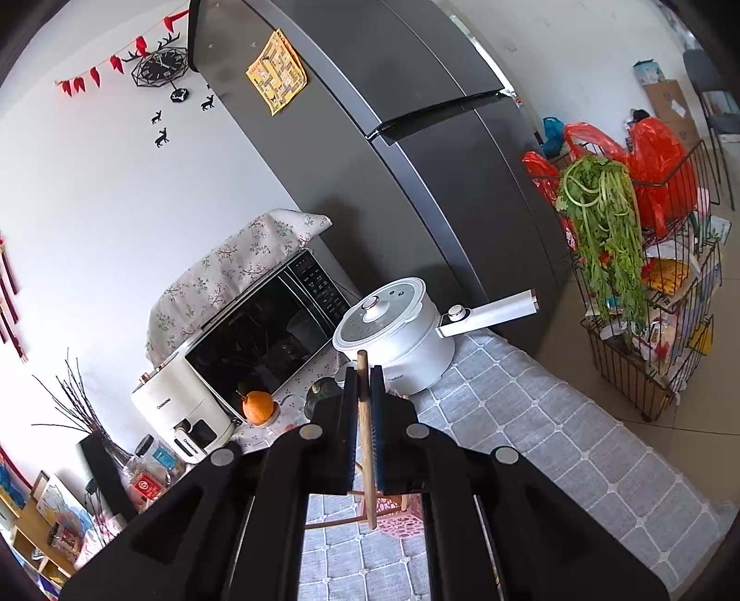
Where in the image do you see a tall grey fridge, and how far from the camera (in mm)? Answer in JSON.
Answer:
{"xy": [393, 153], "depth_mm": 550}

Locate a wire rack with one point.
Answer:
(648, 351)

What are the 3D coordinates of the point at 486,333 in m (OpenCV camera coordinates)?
(0.272, 0.061, 0.598)

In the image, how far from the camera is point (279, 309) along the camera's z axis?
28.46 inches

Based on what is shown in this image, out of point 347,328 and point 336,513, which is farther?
point 347,328

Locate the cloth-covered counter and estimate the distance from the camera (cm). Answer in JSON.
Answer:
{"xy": [546, 425], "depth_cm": 33.6}

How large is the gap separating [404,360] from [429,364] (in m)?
0.058

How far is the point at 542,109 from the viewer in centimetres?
161.6

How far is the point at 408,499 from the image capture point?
0.283 meters

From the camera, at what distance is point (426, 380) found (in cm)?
56.2

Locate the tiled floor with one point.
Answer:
(694,416)

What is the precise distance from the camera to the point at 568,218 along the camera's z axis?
0.397 m

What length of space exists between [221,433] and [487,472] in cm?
84.1

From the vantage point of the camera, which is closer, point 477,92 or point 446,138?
point 446,138

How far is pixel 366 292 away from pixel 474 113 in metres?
0.761

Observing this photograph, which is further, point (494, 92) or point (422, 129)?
point (494, 92)

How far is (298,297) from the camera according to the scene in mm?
745

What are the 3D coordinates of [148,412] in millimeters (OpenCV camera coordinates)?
(-616, 302, 593)

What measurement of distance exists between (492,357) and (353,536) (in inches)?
16.82

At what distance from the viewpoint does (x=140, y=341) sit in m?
0.779

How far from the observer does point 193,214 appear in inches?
34.04
